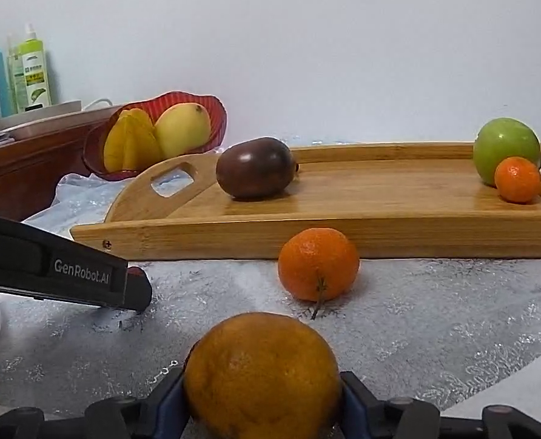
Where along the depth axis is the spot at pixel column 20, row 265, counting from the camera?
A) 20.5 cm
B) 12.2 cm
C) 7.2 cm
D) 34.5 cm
B

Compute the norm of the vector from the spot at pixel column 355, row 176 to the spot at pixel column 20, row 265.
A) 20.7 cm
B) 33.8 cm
B

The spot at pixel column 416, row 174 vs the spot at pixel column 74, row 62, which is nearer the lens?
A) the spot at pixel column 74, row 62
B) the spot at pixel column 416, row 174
B

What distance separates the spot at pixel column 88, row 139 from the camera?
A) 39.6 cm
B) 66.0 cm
B

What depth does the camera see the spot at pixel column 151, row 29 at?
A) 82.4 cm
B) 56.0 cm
A

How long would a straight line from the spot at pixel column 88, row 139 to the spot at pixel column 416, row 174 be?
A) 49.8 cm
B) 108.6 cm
A

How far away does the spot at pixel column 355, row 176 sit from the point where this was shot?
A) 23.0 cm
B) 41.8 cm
B

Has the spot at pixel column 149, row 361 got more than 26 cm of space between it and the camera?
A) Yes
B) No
B

